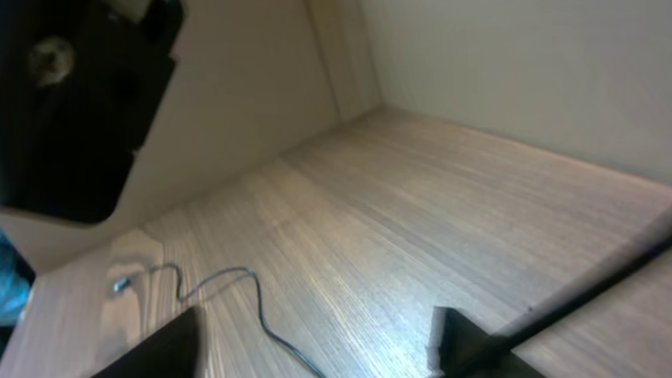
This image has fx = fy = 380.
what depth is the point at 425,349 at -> The z-distance from the camera to the point at 425,349 is 13.3 inches.
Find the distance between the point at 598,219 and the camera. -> From the lens, the point at 598,219 is about 15.8 inches away.
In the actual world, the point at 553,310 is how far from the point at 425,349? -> Between the point at 553,310 and the point at 425,349, the distance is 4.6 inches.
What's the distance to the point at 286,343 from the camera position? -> The photo places the point at 286,343 at a depth of 15.2 inches.
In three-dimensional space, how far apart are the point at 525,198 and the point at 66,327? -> The straight-line distance between the point at 525,198 and the point at 66,327 is 25.4 inches.
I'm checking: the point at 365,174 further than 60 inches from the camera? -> nope
